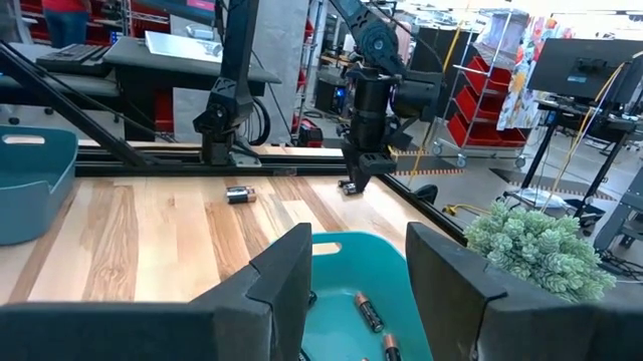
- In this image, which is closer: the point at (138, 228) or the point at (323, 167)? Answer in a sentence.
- Comparing the point at (138, 228) with the point at (323, 167), the nearer to the camera is the point at (138, 228).
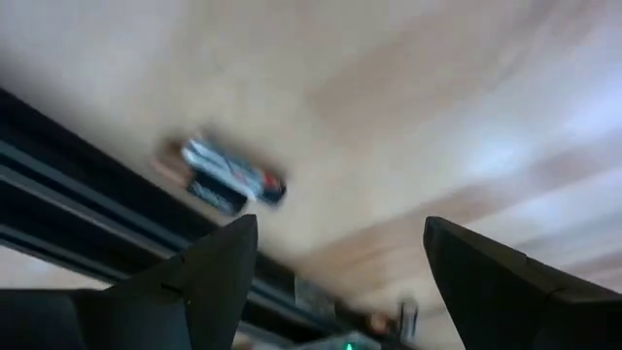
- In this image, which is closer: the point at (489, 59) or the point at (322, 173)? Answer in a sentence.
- Comparing the point at (489, 59) with the point at (322, 173), the nearer to the camera is the point at (489, 59).
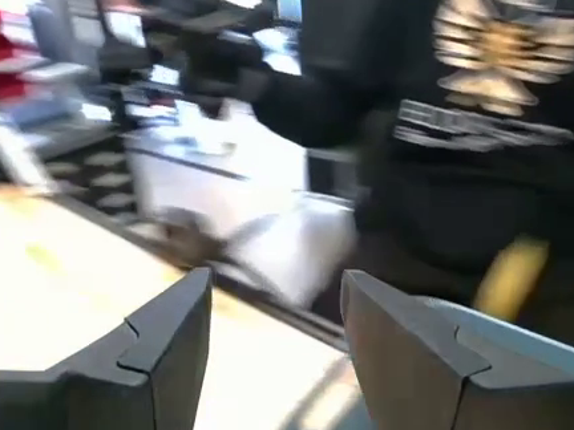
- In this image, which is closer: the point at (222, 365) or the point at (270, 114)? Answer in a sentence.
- Comparing the point at (222, 365) with the point at (270, 114), the nearer to the camera is the point at (222, 365).
